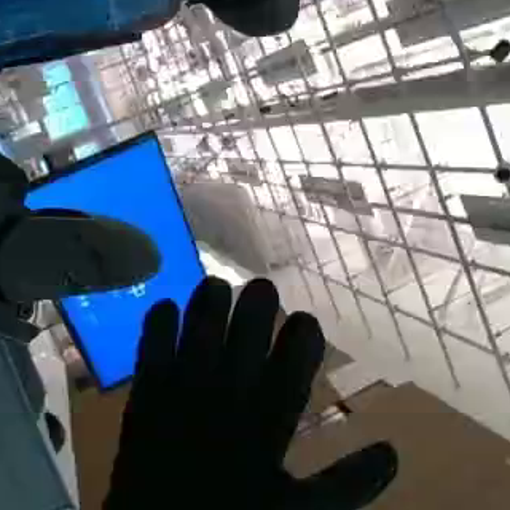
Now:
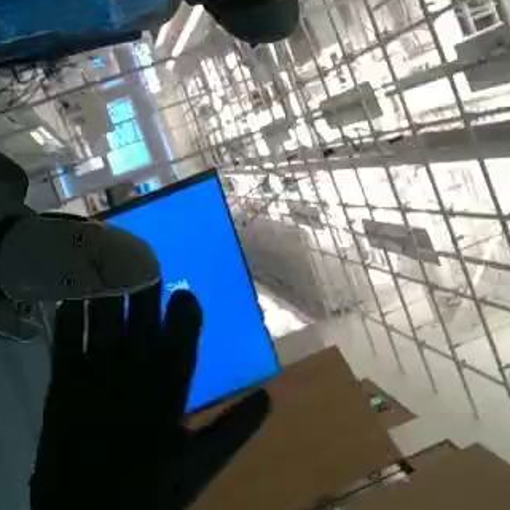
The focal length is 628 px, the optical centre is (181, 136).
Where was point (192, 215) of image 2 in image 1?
[132, 178]
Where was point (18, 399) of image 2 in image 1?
out of view
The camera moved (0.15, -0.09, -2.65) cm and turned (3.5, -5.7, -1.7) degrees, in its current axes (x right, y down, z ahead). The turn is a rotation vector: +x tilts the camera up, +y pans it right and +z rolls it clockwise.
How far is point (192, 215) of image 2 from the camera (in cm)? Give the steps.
Match in image 1: (132, 178)
Lens distortion: small
Without the rotation = (132, 178) rotated by (-3.5, 5.7, 1.7) degrees = (193, 216)
Parallax in x = 193 - 192 = 1 px, too small to triangulate
Estimated depth ~ 153.1 cm
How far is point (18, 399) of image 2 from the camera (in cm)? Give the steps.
Match in image 1: out of view, so can't triangulate
Estimated depth ~ 110.1 cm
